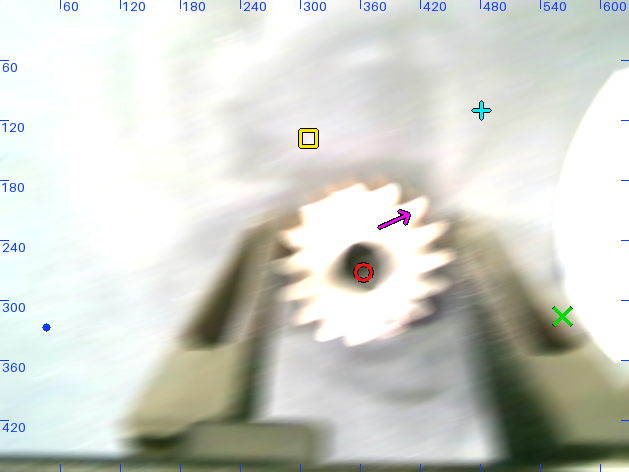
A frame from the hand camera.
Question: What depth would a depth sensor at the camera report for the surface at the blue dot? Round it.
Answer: That's 14cm.

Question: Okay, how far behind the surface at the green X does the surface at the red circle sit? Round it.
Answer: The surface at the red circle is 4cm farther back.

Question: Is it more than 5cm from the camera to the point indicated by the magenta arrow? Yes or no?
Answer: Yes.

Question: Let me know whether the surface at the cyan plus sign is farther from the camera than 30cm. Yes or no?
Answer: No.

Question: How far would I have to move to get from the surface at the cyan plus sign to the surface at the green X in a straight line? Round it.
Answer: It comes to 7cm.

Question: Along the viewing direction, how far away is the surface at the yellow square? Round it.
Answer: The camera is 13cm from the surface at the yellow square.

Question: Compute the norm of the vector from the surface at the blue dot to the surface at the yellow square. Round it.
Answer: Straight line: 11cm.

